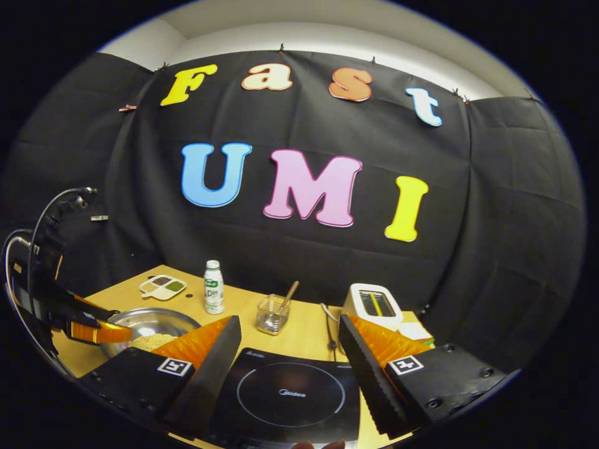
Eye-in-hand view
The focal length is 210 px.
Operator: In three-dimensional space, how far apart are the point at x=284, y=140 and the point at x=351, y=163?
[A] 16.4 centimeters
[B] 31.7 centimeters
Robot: B
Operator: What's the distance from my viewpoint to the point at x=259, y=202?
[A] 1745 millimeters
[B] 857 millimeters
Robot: B
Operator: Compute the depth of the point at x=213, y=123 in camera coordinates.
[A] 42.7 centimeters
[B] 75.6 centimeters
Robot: B
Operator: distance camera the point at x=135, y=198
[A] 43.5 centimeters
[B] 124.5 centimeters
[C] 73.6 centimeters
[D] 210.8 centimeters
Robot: C
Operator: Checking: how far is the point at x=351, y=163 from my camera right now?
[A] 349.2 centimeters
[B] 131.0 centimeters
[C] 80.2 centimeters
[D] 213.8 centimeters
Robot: C
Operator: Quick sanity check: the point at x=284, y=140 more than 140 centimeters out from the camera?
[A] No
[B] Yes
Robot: A
